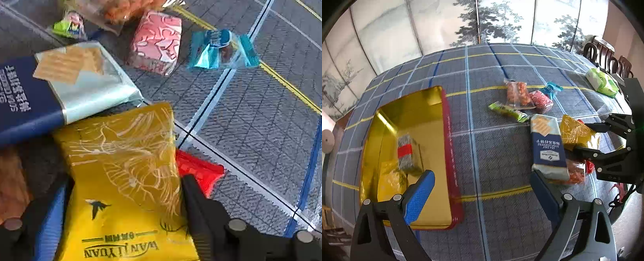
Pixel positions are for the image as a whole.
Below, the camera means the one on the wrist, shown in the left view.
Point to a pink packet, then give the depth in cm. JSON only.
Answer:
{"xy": [157, 42], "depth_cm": 15.7}

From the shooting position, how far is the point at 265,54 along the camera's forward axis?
215 millimetres

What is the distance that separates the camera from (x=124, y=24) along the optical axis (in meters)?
0.168

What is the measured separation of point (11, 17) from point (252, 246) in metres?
0.236

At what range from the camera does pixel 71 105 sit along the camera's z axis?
12.3cm

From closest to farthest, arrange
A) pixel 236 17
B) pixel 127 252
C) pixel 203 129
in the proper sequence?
pixel 127 252
pixel 203 129
pixel 236 17

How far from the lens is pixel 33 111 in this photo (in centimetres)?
11.1

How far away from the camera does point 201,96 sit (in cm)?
17.5

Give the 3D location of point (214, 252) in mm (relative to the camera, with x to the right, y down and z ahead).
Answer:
(19, 41, 72)

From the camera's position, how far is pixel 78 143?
0.117 m

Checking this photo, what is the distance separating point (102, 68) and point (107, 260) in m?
0.110

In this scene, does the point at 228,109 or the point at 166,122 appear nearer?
the point at 166,122

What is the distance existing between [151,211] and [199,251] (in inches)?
1.08

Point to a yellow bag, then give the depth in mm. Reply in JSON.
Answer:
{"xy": [125, 187], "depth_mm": 103}

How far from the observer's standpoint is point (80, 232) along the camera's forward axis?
9.1 cm

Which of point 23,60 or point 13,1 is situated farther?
point 13,1

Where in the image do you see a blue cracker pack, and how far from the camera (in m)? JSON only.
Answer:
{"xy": [27, 97], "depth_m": 0.115}

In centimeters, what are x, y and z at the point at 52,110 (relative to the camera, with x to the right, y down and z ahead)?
(-5.7, -1.0, 11.7)

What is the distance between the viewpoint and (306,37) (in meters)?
0.255

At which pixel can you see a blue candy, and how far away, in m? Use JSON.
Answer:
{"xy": [219, 46], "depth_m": 0.169}

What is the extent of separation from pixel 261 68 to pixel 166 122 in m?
0.128
